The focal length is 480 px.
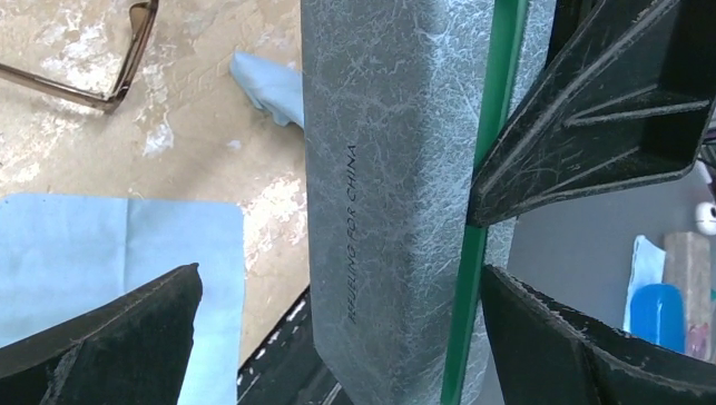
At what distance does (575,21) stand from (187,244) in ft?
0.801

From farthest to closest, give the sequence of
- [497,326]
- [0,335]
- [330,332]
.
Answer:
1. [0,335]
2. [330,332]
3. [497,326]

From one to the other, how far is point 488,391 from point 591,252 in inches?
8.63

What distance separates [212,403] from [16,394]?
0.252m

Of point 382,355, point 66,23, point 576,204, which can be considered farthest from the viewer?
point 576,204

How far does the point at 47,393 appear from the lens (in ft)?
0.249

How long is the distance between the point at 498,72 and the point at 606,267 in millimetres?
514

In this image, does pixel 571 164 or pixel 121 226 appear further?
pixel 121 226

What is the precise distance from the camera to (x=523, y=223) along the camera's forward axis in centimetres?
47.7

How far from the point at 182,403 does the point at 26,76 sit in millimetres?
203

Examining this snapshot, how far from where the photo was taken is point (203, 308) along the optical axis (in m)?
0.302

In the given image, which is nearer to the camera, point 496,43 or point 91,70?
point 496,43

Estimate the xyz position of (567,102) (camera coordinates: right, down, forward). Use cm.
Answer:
(5.6, -2.6, 12.5)

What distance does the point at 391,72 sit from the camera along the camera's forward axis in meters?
0.114

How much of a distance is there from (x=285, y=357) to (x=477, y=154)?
0.246 meters

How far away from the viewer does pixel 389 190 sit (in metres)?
0.127

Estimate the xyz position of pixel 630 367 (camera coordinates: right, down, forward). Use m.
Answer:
(0.041, 0.025, 0.072)

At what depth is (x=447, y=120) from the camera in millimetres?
112

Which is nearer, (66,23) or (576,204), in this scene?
(66,23)

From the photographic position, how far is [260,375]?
12.49 inches

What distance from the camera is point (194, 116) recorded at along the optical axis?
30.9 cm

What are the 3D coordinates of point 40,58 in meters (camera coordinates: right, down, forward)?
(-0.175, -0.080, 0.263)

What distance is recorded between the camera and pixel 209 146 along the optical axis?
1.027 ft
